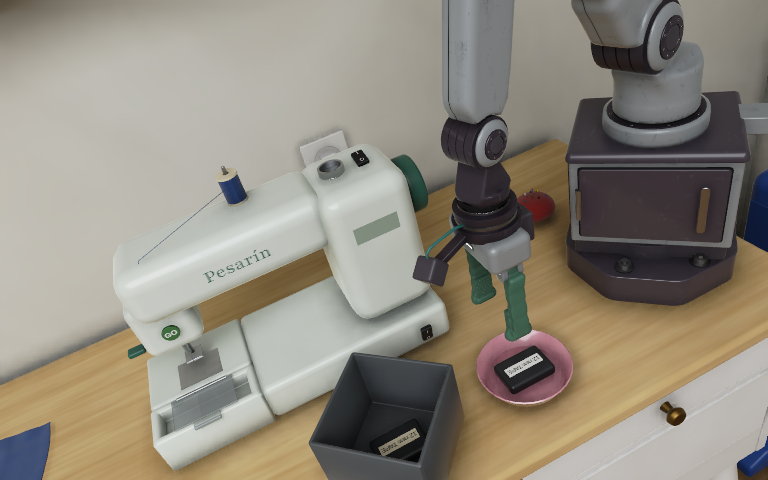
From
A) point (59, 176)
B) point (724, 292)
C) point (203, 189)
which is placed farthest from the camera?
point (203, 189)

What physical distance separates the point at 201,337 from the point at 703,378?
0.704m

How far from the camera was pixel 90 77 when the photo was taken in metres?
0.803

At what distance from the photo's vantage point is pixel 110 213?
2.980ft

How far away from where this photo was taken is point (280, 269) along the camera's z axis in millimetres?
1032

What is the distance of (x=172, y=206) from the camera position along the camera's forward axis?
0.943 metres

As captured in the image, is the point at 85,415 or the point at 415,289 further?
the point at 85,415

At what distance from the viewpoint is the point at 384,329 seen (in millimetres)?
766

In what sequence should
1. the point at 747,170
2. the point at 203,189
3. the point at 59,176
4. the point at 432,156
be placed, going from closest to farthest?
the point at 59,176
the point at 203,189
the point at 432,156
the point at 747,170

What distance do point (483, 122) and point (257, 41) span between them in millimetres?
520

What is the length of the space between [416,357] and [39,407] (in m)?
0.610

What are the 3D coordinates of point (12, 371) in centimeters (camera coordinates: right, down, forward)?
(-64.6, 22.9, 97.5)

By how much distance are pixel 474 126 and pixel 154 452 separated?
62.0 cm

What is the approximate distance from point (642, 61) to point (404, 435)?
0.498 meters

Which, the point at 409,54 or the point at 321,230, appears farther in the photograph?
the point at 409,54

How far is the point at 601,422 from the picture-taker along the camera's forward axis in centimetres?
65.5

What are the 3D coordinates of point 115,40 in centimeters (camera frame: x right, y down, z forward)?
(-38.0, -28.2, 79.3)

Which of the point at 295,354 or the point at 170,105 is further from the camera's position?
the point at 170,105

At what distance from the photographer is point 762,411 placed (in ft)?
2.873

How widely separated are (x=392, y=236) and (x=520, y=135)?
0.566 metres

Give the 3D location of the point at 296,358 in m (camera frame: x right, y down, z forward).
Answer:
(-0.119, 0.161, 0.761)

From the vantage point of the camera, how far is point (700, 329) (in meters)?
0.719

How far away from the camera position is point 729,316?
72.5 cm
